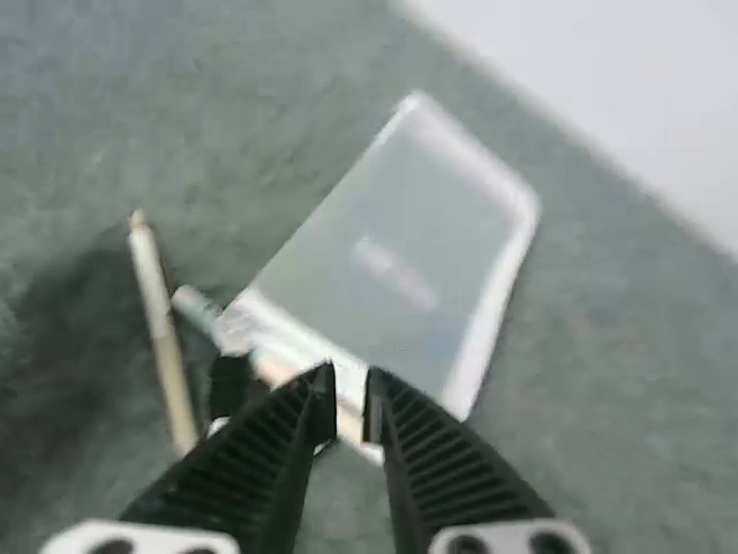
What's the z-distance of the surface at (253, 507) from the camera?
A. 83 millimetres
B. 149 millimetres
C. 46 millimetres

A

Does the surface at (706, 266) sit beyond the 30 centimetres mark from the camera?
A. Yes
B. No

A

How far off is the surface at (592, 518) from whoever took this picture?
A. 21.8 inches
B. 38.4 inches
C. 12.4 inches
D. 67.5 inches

C

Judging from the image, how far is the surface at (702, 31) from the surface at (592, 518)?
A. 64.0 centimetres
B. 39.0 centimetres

B

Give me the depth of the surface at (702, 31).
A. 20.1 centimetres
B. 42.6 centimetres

B

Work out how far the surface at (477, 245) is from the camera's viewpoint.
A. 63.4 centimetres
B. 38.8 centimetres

B

